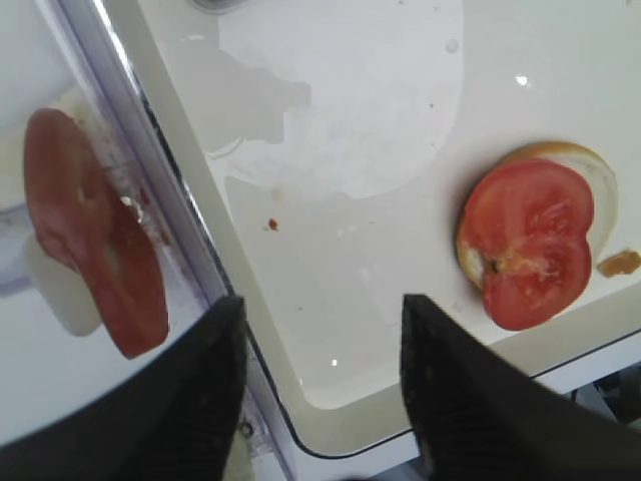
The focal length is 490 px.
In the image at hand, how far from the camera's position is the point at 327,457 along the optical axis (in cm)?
25.9

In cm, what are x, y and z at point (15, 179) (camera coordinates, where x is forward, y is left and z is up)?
(19.4, 12.0, 1.4)

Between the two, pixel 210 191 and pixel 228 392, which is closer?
pixel 228 392

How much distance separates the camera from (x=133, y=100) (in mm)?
192

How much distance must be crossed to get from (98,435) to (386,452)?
278 millimetres

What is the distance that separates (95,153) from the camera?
0.196 metres

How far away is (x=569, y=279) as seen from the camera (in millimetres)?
240

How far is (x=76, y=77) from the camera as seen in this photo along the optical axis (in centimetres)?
18.5

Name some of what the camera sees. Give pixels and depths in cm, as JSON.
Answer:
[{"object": "spare tomato slice", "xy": [96, 257], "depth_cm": 15.2}]

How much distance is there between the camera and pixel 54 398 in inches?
9.26

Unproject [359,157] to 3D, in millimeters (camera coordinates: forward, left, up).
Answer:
(223, -17, 27)

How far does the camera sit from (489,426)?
0.066 meters

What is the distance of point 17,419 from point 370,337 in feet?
0.579

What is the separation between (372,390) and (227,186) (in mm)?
148

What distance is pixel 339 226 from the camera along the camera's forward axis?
23.5 centimetres

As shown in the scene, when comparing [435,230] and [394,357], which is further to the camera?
[394,357]

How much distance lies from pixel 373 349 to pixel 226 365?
0.183 meters
